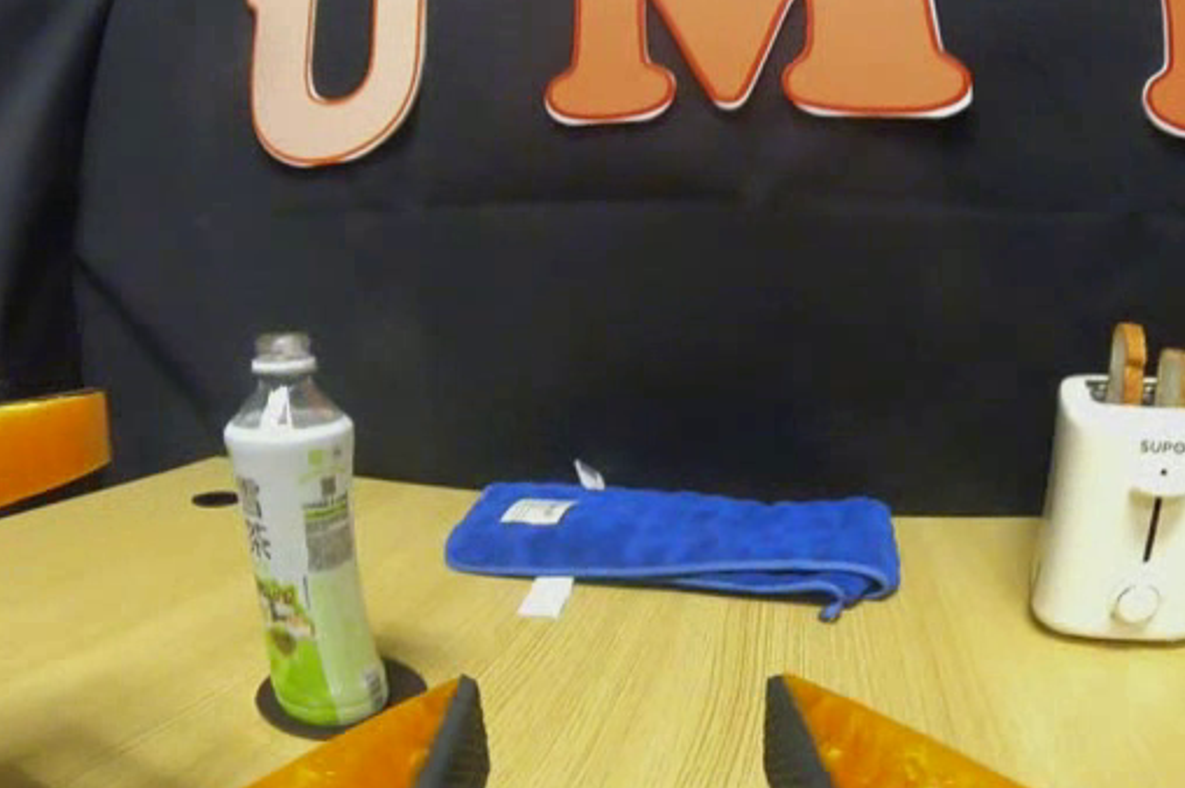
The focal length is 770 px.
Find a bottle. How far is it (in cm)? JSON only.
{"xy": [306, 553], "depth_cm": 30.1}
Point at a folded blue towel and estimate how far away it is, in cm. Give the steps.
Position in the image: (672, 542)
Edges: (449, 536), (899, 561)
Apparent span = √((899 - 449)² + (561 - 536)²) = 451 px
Actual span ≈ 33.4 cm
Depth = focal length × actual span / apparent span = 770 × 33.4 / 451 = 57.0 cm
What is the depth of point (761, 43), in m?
0.544
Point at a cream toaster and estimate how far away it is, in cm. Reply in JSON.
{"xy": [1144, 507], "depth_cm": 35.0}
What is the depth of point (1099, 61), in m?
0.442
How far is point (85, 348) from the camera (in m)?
0.940
